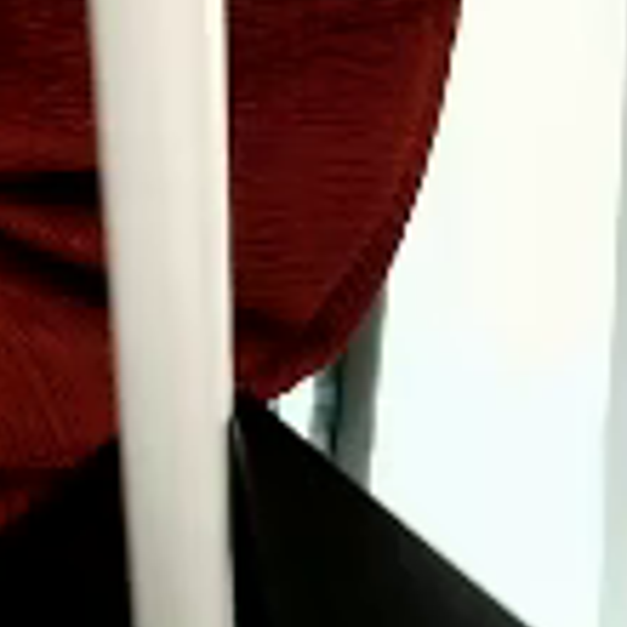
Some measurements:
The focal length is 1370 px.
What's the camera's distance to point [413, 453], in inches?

12.0 inches

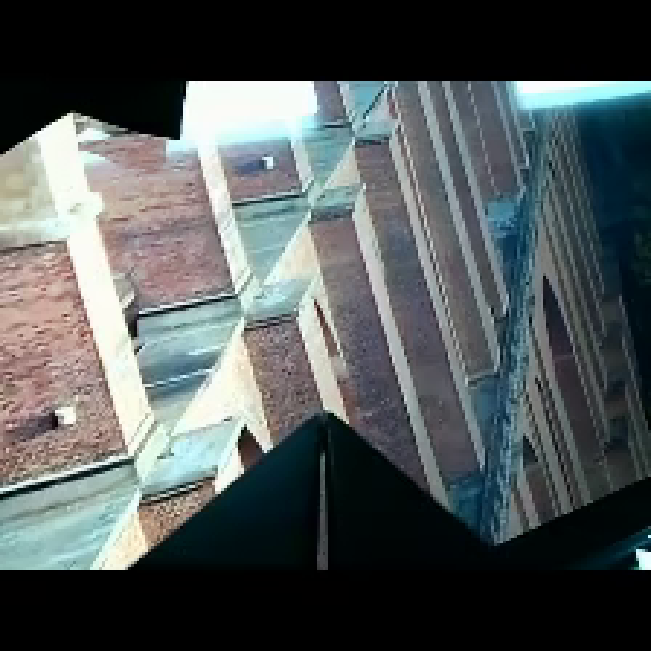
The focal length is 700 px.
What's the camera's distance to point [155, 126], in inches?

15.6 inches

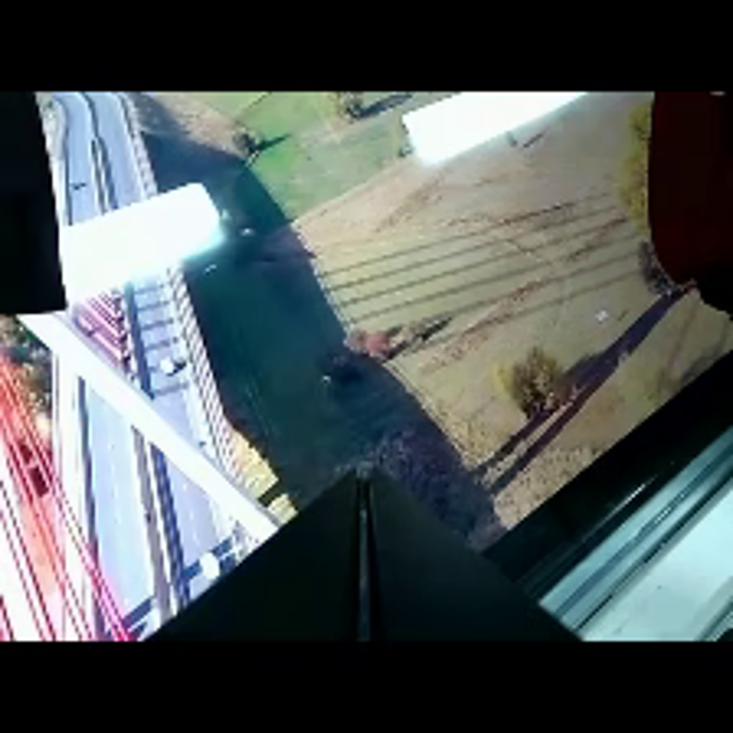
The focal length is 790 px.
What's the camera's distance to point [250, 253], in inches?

23.7 inches

